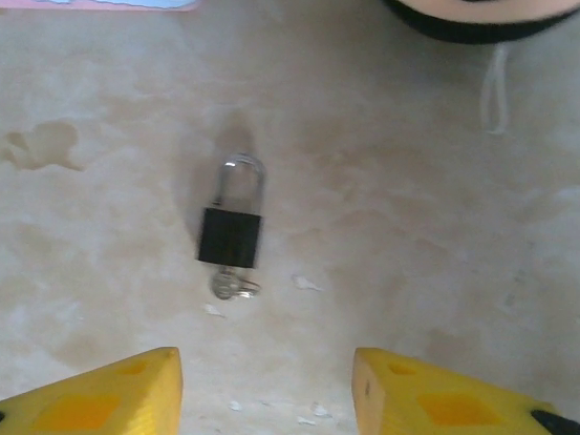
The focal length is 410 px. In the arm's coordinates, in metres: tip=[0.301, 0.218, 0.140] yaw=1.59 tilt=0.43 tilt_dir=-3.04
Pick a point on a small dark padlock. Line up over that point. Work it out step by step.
Small dark padlock: at (229, 233)
Spot straight below the gripper: (275, 273)
Offset right in the image ≈ -0.025 m
Offset up in the image ≈ 0.021 m
Image right, in the arm's axes = (cos(yaw), sin(yaw)) = (cos(1.59), sin(1.59)) = (-0.019, 1.000)
Image up, in the arm's axes = (-sin(yaw), cos(yaw)) = (-1.000, -0.019)
Move = offset right × image right + offset up × image up = -0.025 × (-0.019, 1.000) + 0.021 × (-1.000, -0.019) = (-0.021, -0.025) m
Target = tip + move = (0.301, 0.218) + (-0.021, -0.025) = (0.280, 0.193) m
Length of the move = √((-0.021)² + (-0.025)²) = 0.033 m
Lined up before moving (within 0.02 m)? 0.033 ≥ 0.02, so no
